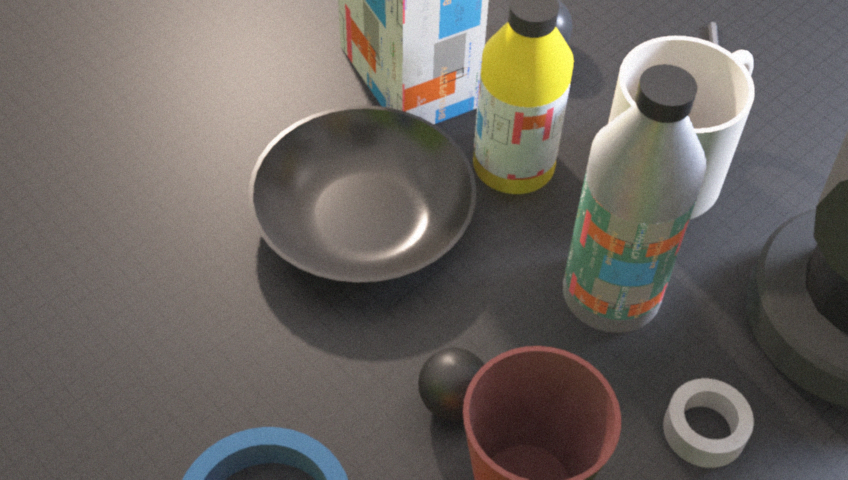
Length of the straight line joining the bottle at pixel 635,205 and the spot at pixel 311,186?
As the crow flies, the bottle at pixel 635,205 to the spot at pixel 311,186 is 0.25 m.

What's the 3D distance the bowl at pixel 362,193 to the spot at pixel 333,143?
The estimated distance from the spot at pixel 333,143 to the bowl at pixel 362,193 is 0.04 m.

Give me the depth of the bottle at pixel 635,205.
Relative to the camera, the bottle at pixel 635,205 sits at a depth of 0.62 m.

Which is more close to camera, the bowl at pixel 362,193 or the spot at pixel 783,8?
For the bowl at pixel 362,193 versus the spot at pixel 783,8, closer to the camera is the bowl at pixel 362,193.

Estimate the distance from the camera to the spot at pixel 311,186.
The range from the camera to the spot at pixel 311,186 is 0.78 m.

